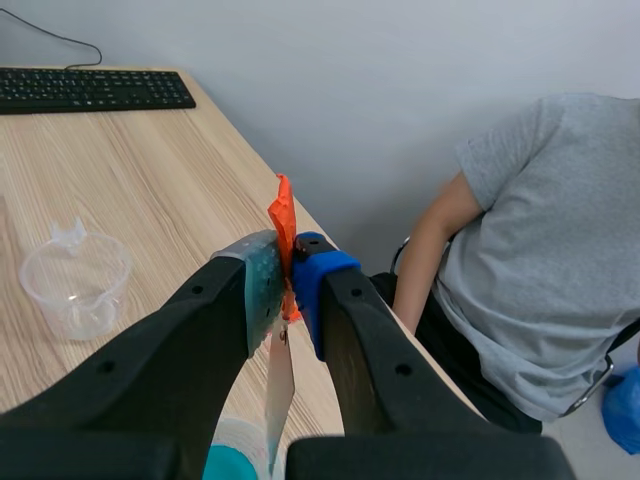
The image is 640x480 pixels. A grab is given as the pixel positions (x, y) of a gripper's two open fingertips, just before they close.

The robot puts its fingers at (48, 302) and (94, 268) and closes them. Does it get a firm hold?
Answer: No

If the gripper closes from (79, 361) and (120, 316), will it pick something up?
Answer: No

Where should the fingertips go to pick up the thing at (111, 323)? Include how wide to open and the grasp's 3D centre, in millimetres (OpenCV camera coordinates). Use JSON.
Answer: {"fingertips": [[30, 247], [69, 274]], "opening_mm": 55, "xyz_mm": [-292, 24, 409]}

